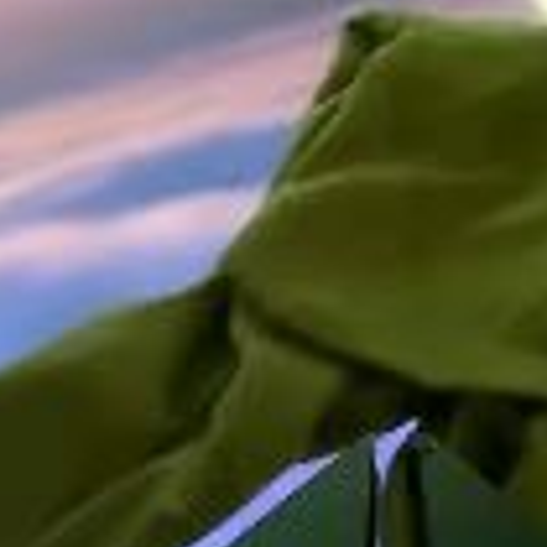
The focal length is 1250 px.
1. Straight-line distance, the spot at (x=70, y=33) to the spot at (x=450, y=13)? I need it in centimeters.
17.8 centimeters
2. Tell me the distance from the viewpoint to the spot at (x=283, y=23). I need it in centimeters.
58.4 centimeters
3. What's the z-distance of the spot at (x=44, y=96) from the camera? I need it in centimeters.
54.4 centimeters
